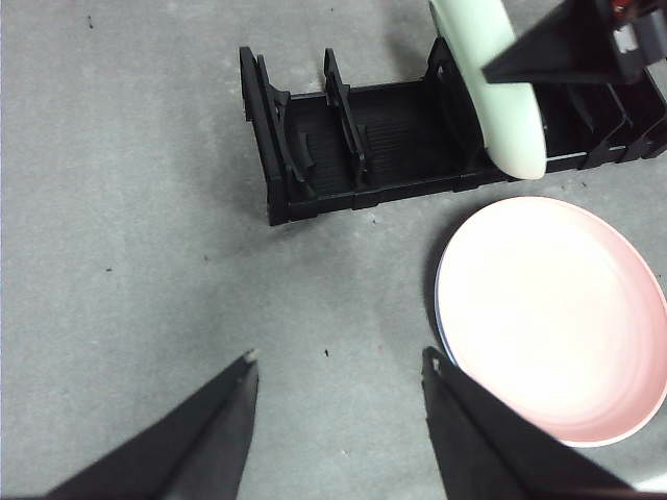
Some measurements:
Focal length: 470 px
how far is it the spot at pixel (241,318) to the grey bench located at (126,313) 86 millimeters
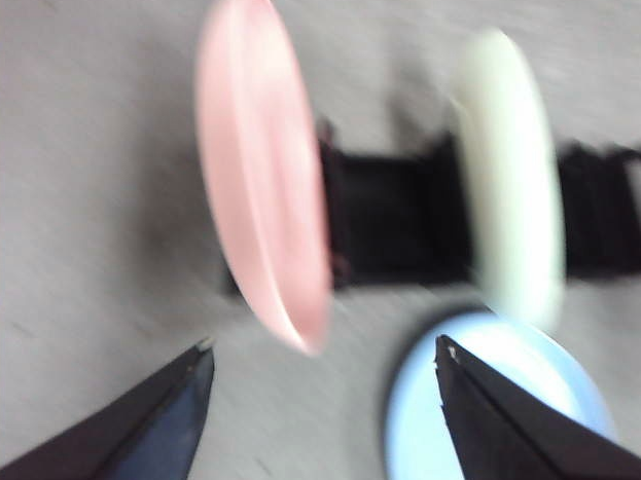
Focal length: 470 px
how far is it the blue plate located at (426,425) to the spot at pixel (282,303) 216 millimeters
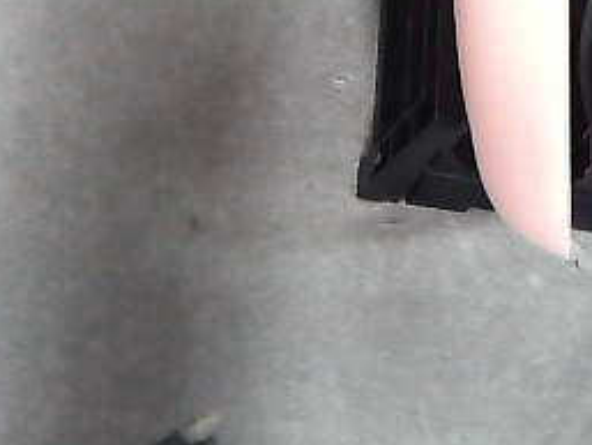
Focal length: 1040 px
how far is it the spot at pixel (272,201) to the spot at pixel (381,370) 71 millimeters
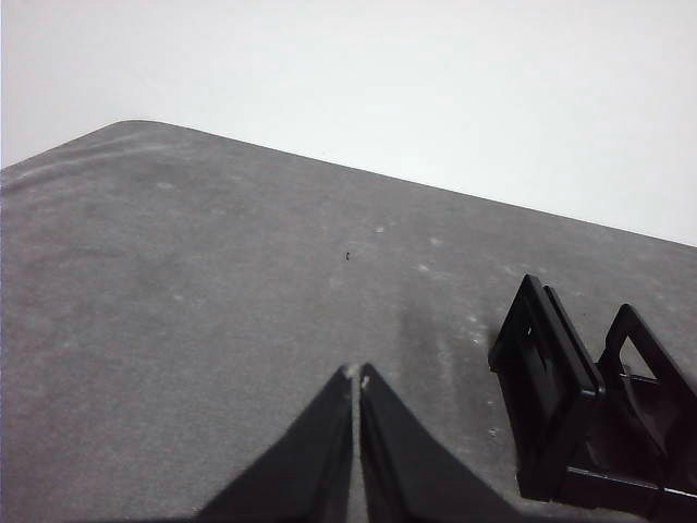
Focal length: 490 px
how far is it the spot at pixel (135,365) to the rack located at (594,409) 259 millimeters
